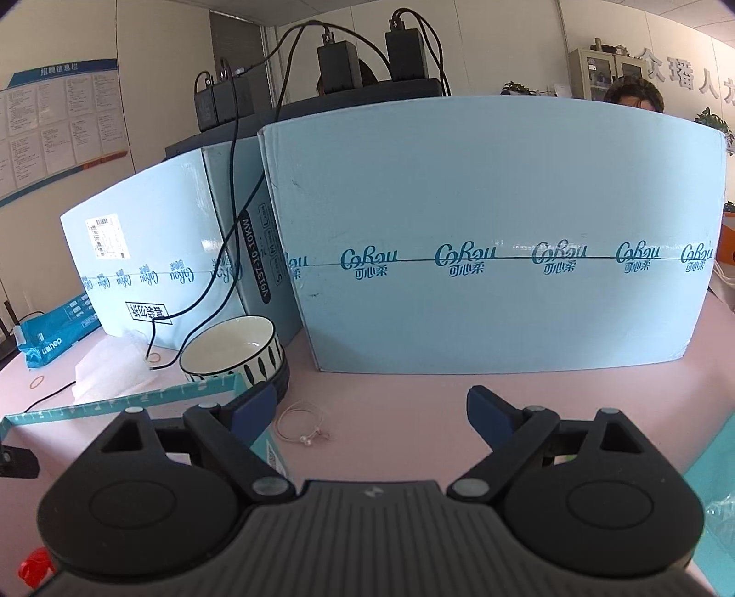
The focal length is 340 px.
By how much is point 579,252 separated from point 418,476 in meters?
0.24

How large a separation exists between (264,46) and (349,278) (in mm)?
4351

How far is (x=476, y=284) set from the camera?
298 millimetres

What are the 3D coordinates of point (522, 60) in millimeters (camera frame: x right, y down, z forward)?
(1646, -2642, 2726)

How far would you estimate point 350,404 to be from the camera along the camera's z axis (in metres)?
0.35

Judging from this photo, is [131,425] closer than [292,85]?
Yes

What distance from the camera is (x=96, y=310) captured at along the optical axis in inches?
21.35

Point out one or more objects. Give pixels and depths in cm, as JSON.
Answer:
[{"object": "striped bowl", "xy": [232, 352], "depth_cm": 36.6}]

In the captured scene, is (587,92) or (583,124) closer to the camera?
(583,124)

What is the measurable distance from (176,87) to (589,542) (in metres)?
3.10

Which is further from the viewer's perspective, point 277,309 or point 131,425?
point 277,309

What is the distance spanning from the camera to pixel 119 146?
64.41 inches

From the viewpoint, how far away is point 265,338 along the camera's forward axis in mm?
356

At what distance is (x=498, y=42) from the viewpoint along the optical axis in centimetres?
270.1

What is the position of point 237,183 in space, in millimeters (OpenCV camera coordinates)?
(-143, -131, 333)

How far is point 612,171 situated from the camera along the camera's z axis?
0.22 meters

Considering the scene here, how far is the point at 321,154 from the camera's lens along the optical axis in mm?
269

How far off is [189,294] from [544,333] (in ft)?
1.38
